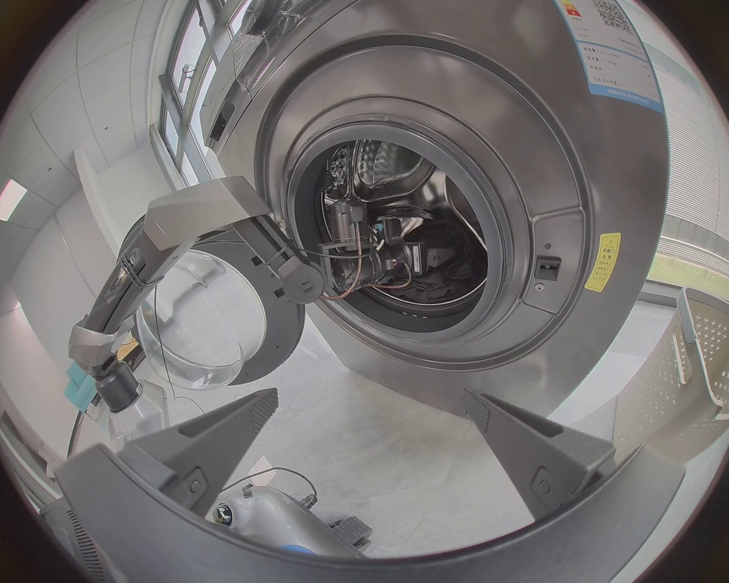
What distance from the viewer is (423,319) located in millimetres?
327

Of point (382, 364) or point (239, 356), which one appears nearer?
point (239, 356)

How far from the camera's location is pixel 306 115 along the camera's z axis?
0.522 feet

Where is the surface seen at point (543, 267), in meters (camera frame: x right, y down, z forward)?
(0.155, -0.021, 0.135)

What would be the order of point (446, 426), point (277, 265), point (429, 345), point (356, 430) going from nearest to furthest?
point (277, 265) < point (429, 345) < point (446, 426) < point (356, 430)

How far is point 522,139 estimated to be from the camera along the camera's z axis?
89mm

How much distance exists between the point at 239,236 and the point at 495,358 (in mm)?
443

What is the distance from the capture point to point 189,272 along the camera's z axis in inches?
10.80

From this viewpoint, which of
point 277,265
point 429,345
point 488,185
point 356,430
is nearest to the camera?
point 488,185

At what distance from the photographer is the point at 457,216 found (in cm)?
39.1

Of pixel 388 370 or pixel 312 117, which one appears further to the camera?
pixel 388 370

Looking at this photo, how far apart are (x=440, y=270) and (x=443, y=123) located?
0.27m

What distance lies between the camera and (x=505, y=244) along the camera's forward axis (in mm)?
147

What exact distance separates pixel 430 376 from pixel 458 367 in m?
0.09

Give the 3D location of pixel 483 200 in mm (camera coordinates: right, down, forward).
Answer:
(95, -73, 136)

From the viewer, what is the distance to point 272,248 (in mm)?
226

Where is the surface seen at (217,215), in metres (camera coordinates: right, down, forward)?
(-0.165, -0.084, 0.181)

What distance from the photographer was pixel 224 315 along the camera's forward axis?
291 millimetres

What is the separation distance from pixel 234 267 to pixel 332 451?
541mm

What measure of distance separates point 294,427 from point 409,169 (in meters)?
0.81

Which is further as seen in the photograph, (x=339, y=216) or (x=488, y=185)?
(x=339, y=216)

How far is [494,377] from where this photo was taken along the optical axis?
0.845ft

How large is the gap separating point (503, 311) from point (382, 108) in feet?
0.75
